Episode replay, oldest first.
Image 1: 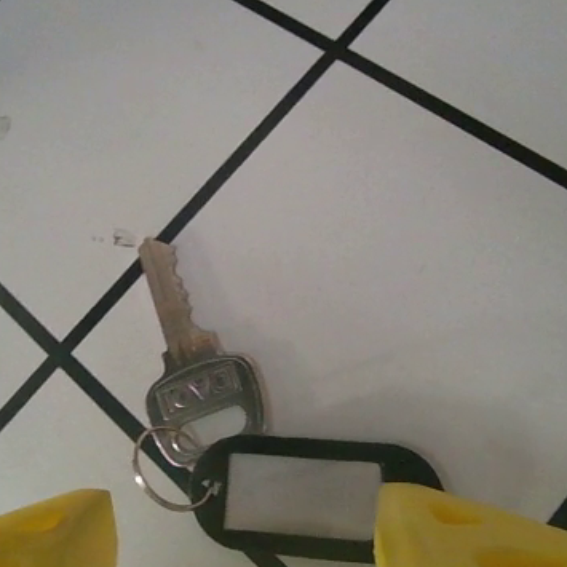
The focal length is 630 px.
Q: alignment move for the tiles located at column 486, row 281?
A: It needs 5.0 cm to the right and 1.5 cm up.
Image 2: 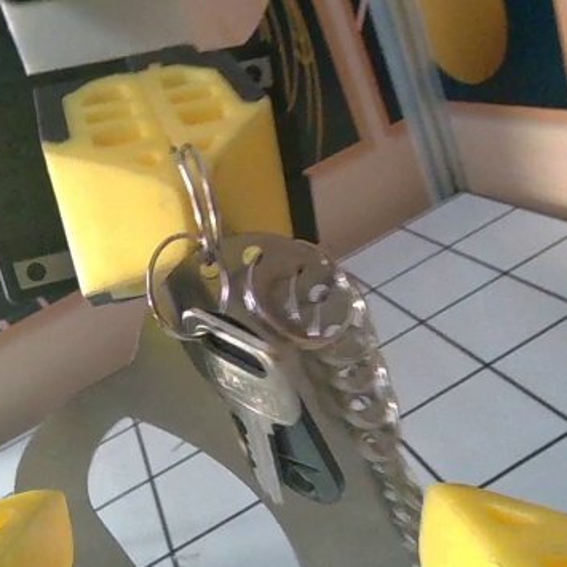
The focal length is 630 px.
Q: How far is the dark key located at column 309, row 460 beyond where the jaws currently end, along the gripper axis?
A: Around 2.5 cm forward.
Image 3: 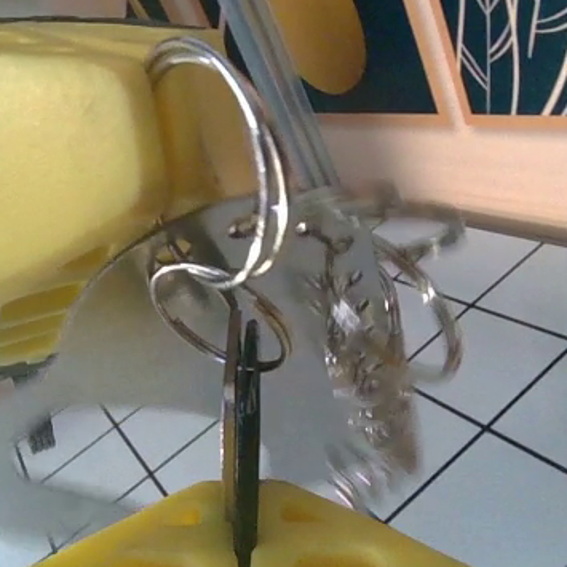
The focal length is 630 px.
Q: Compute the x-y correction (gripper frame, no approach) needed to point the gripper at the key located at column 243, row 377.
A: Just 0.0 cm to the left and 2.5 cm up.
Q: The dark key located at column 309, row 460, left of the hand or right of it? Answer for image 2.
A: Right.
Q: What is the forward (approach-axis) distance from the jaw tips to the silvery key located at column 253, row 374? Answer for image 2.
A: About 2.5 cm.
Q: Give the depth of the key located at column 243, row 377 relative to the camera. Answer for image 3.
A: That's 8.2 cm.
